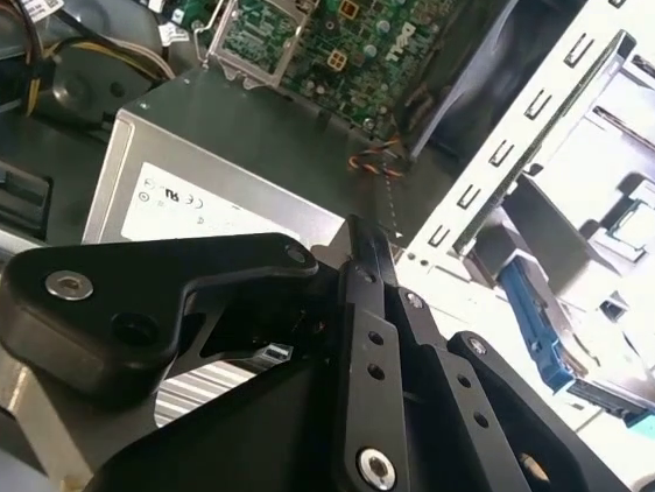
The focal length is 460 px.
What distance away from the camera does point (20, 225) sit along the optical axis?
22.7 cm

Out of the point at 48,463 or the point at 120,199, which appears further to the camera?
the point at 120,199

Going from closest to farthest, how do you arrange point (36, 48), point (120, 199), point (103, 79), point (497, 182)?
point (497, 182) < point (120, 199) < point (36, 48) < point (103, 79)

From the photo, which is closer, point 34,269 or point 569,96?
point 34,269

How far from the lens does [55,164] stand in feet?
1.028

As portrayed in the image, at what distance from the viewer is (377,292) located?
11.4 cm

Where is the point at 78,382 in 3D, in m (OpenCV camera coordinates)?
(-0.036, 0.020, 0.067)

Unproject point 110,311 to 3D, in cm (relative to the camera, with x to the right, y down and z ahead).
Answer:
(-3.3, 1.0, 7.1)

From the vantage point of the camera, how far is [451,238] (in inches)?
8.06

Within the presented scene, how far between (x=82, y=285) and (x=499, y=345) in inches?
17.67

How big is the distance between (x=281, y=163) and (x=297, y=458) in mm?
186

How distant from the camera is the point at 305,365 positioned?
8.6 cm

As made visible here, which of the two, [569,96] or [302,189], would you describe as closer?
[569,96]

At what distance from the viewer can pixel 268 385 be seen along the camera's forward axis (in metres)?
0.078

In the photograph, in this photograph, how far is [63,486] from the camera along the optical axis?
2.48 inches

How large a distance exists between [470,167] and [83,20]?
0.953 ft

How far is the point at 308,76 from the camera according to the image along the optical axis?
0.324m

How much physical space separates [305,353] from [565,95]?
0.141 metres

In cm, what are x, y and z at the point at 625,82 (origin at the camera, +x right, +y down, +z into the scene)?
(21.1, -11.6, 31.8)

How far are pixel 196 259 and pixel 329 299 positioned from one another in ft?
0.110

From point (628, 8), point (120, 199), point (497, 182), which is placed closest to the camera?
point (628, 8)

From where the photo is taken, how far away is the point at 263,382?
0.259ft

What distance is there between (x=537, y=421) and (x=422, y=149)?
5.56 inches
